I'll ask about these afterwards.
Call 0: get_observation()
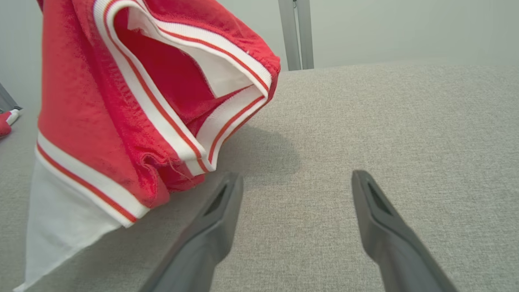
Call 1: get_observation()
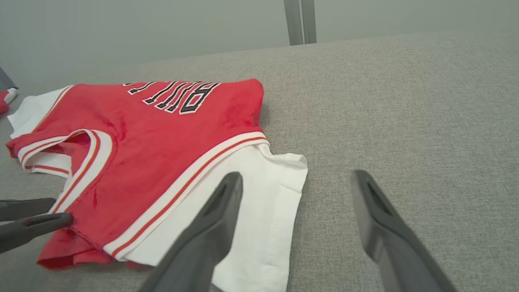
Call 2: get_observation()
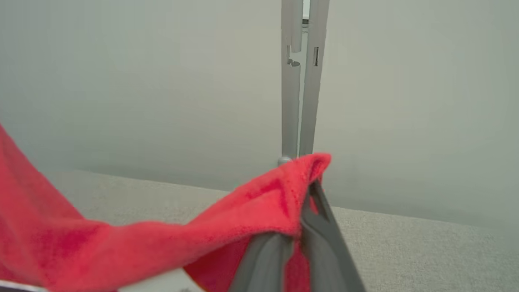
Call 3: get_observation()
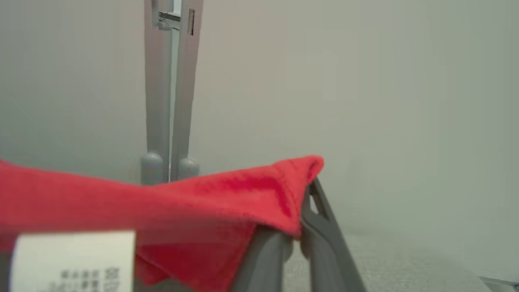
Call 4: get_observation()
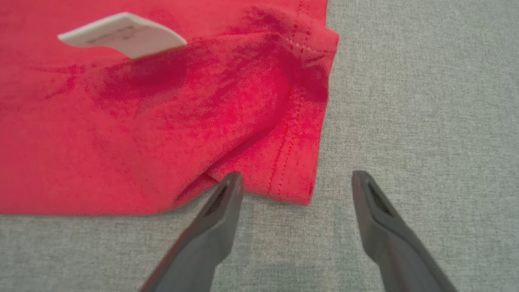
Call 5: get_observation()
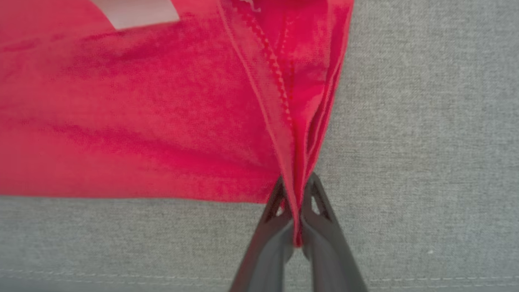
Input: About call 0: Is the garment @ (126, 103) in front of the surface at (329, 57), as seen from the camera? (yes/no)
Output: yes
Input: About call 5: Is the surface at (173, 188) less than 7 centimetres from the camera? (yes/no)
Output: no
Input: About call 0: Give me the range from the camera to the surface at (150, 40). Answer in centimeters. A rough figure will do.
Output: From the lens, the surface at (150, 40) is about 19 centimetres away.
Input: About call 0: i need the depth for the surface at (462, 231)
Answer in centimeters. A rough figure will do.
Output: Measured from the camera, the surface at (462, 231) is 19 centimetres away.
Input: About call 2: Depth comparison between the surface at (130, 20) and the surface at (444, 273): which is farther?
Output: As for the surface at (130, 20) and the surface at (444, 273), the farther away is the surface at (130, 20).
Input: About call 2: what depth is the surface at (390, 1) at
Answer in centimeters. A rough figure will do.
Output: The surface at (390, 1) sits 43 centimetres from the camera.
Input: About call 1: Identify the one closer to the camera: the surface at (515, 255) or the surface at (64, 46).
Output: Of the surface at (515, 255) and the surface at (64, 46), the shallower in depth is the surface at (515, 255).
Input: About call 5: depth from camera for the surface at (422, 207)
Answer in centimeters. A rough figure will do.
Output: The estimated depth of the surface at (422, 207) from the camera is 13 centimetres.
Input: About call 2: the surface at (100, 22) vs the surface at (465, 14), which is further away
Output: Between the surface at (100, 22) and the surface at (465, 14), the more distant from the lens is the surface at (100, 22).
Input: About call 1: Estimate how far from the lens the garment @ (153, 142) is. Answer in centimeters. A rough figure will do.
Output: The camera is separated from the garment @ (153, 142) by 28 centimetres.
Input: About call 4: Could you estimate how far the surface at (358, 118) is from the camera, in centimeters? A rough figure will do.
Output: The camera's distance to the surface at (358, 118) comes out to 16 centimetres.
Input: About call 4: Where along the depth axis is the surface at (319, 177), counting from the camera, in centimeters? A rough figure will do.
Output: The camera depth at the surface at (319, 177) is 15 centimetres.
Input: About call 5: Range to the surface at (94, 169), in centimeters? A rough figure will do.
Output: The z-distance from the camera to the surface at (94, 169) is 14 centimetres.
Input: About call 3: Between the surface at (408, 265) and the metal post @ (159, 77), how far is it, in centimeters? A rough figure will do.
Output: A straight line from the metal post @ (159, 77) to the surface at (408, 265) would be 45 centimetres long.
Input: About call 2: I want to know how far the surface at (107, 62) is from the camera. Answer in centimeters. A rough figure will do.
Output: The camera is separated from the surface at (107, 62) by 63 centimetres.
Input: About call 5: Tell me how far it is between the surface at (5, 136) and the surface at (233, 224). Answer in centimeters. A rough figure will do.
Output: The surface at (5, 136) and the surface at (233, 224) are 12 centimetres apart.
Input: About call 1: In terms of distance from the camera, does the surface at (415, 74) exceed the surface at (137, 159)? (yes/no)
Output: yes
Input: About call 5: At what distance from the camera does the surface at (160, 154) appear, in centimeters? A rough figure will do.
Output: By my estimate, the surface at (160, 154) is 14 centimetres from the camera.
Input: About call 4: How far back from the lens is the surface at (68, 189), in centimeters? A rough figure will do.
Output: Looking through the camera, the surface at (68, 189) is about 14 centimetres away.
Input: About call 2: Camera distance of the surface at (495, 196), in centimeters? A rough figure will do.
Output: From where the picture was taken, the surface at (495, 196) is about 57 centimetres away.
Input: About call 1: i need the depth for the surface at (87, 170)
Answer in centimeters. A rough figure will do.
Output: The camera depth at the surface at (87, 170) is 26 centimetres.
